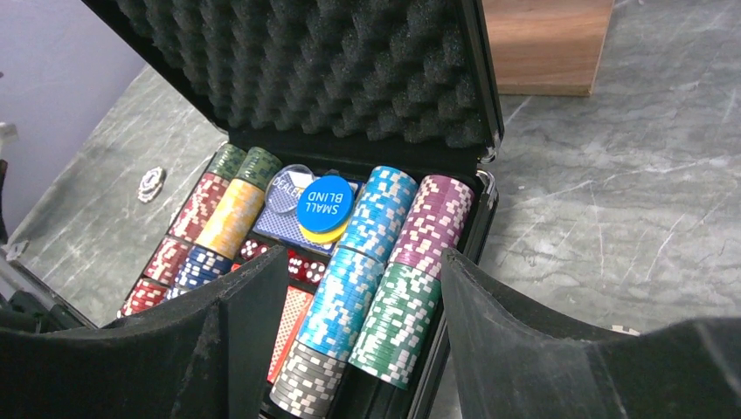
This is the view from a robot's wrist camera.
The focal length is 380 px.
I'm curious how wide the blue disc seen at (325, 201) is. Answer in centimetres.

4.9 centimetres

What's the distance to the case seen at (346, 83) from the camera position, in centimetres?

26.7 centimetres

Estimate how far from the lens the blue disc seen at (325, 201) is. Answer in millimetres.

302 millimetres

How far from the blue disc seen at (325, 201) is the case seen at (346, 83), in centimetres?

9.2 centimetres

